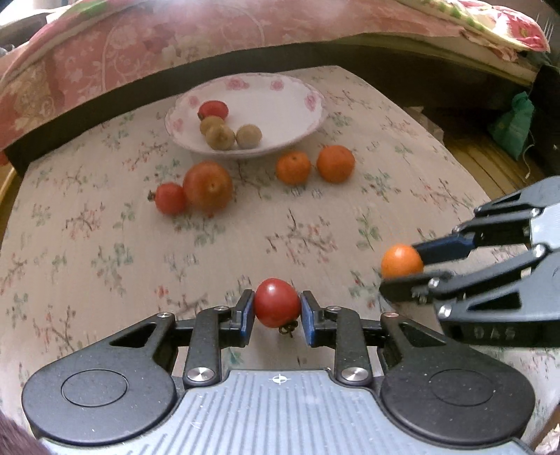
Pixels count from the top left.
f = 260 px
**Is the small red tomato seen at (x=276, y=301) further back in the scene than the white floral plate seen at (x=280, y=102)?
A. No
B. Yes**
A. No

**Which is further into the scene, the pink quilted bed seen at (x=174, y=42) or the large orange-red fruit seen at (x=208, y=185)?
A. the large orange-red fruit
B. the pink quilted bed**
B. the pink quilted bed

**How far does the white floral plate seen at (x=280, y=102) sit from the large orange-red fruit seen at (x=208, y=185)?
A. 11.7cm
B. 18.2cm**
B. 18.2cm

